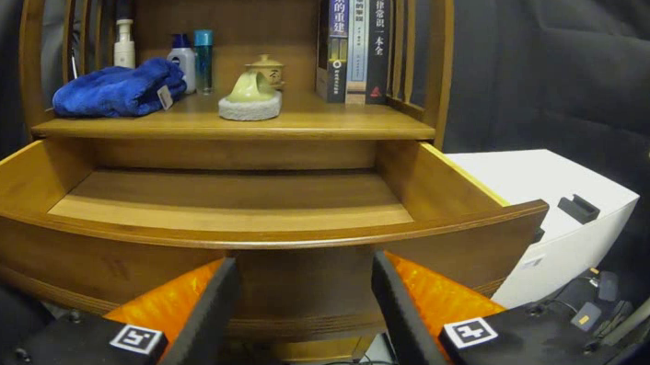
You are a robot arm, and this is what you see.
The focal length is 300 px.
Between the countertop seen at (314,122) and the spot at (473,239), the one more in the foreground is the spot at (473,239).
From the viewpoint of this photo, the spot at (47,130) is 27.7 cm away.
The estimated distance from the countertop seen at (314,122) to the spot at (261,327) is 26.9 cm.
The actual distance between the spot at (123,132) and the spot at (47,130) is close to 14.4 cm.
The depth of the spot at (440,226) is 16.1 cm.
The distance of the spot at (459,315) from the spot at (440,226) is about 7.9 cm.
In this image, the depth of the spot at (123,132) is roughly 29.7 cm.
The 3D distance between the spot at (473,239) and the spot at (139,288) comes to 21.0 cm.
